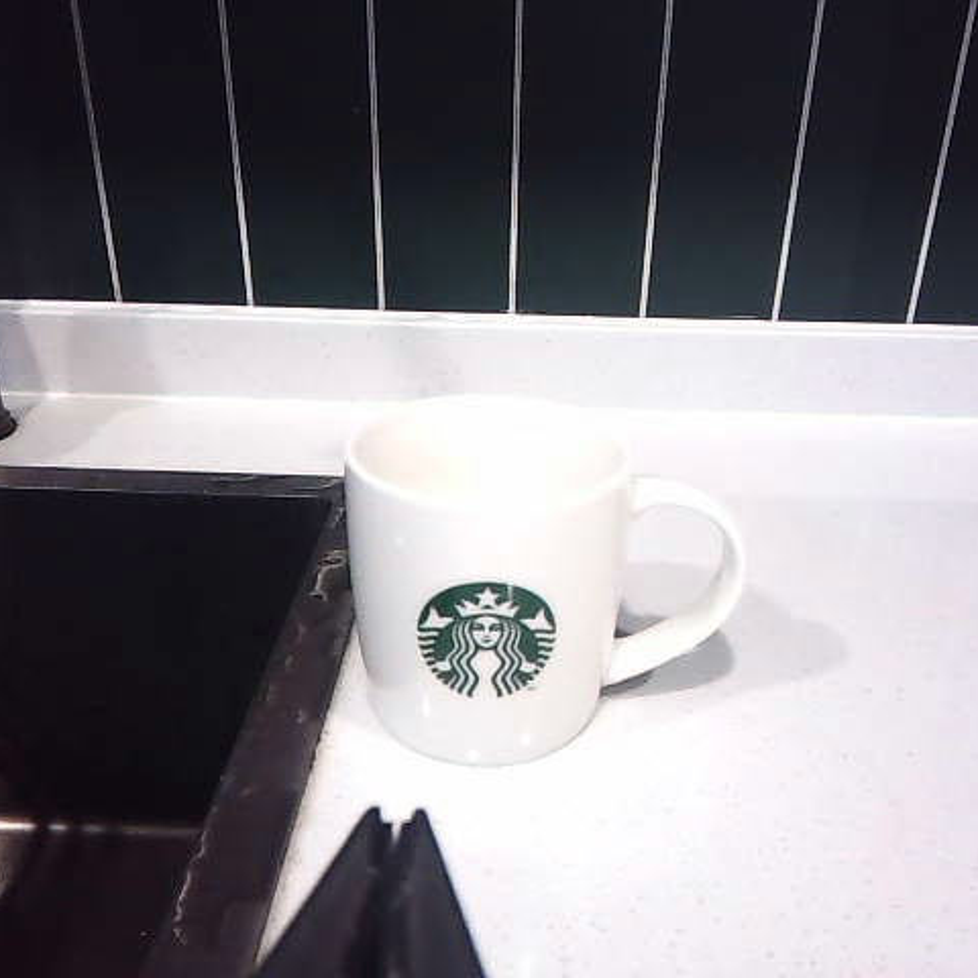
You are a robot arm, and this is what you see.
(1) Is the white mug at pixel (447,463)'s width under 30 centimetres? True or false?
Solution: True.
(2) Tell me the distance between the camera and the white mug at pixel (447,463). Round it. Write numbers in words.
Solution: Thirty-one centimetres.
